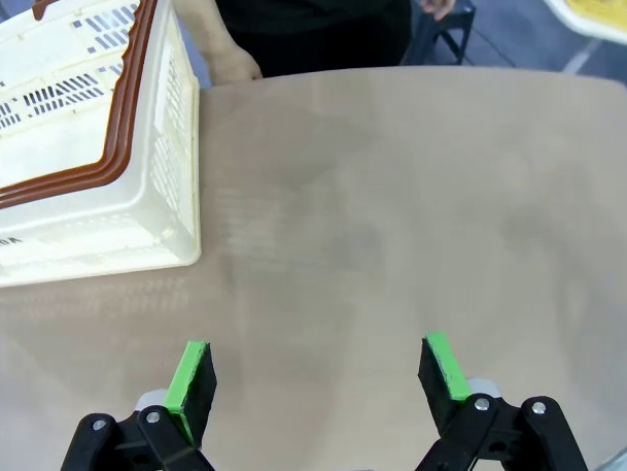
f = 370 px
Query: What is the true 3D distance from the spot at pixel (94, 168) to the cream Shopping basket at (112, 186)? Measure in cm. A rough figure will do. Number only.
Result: 2
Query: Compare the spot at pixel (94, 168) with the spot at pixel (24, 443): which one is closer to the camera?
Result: spot at pixel (94, 168)
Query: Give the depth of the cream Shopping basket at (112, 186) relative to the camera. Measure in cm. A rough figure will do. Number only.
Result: 21
